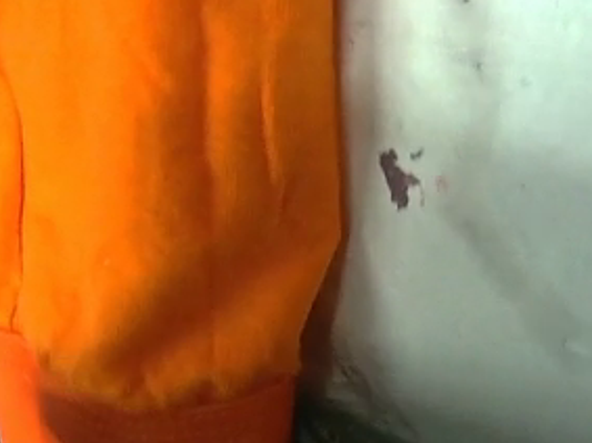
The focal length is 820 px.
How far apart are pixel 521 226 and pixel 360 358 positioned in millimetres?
42

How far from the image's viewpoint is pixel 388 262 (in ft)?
0.379

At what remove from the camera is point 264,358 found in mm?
119

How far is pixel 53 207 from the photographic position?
0.403ft

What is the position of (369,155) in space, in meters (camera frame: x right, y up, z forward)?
(0.009, 0.008, 0.110)

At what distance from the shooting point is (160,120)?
4.01 inches

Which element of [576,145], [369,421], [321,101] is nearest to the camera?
[576,145]

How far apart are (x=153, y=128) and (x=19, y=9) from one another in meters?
0.032

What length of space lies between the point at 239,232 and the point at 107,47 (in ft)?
0.095

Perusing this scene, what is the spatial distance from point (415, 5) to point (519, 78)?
0.015 meters

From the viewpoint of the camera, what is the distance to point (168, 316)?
0.113 m

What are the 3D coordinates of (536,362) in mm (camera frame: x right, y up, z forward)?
(28, -17, 101)

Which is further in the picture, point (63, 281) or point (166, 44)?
point (63, 281)

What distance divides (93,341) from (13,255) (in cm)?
3.7

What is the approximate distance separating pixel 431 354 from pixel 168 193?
42 millimetres

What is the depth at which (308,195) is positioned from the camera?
11.1cm

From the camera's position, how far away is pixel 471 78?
0.093m

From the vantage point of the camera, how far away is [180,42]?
98 mm

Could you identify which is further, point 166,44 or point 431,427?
point 431,427

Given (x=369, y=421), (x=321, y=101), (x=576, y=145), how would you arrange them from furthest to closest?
(x=369, y=421) → (x=321, y=101) → (x=576, y=145)

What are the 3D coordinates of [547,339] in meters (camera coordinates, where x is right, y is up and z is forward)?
(0.029, -0.014, 0.099)

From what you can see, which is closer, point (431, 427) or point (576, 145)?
point (576, 145)

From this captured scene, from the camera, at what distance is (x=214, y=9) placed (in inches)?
3.83
